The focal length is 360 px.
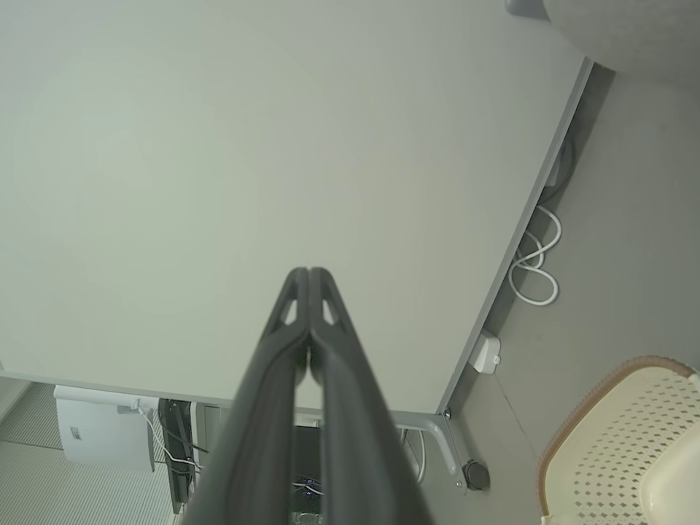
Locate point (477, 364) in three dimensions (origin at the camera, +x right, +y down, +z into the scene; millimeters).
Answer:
(320, 257, 935)

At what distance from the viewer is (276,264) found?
750mm

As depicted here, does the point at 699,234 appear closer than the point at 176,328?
Yes

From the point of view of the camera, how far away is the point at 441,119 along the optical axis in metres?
0.642

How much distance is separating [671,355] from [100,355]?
111.6 cm

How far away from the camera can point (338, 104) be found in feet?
2.007

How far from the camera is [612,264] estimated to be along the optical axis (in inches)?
24.47

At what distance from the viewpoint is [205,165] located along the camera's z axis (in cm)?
63.6

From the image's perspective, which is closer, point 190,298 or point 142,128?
point 142,128

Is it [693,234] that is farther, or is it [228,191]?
[228,191]

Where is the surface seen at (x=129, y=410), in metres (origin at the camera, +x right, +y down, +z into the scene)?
(-0.618, 0.419, 0.935)

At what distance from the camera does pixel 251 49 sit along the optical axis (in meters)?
0.557

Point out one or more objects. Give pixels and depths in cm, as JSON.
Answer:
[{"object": "basket", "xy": [642, 444], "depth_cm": 47.6}]

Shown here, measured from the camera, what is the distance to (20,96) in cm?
54.0

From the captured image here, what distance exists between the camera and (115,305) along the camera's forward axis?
30.01 inches

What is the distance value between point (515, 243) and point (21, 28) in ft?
3.198

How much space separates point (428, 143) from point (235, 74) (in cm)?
35.7

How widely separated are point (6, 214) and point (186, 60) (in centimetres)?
49.2
